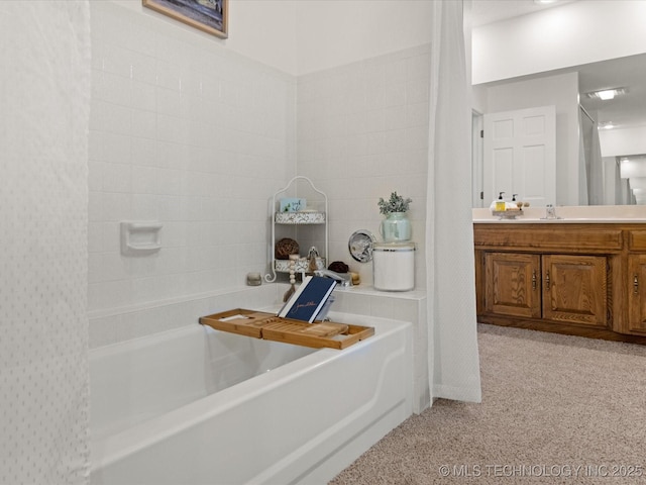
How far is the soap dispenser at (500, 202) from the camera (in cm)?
406.4
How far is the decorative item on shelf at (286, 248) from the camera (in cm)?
261.3
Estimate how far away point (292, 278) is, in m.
2.490
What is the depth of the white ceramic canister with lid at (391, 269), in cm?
226.0
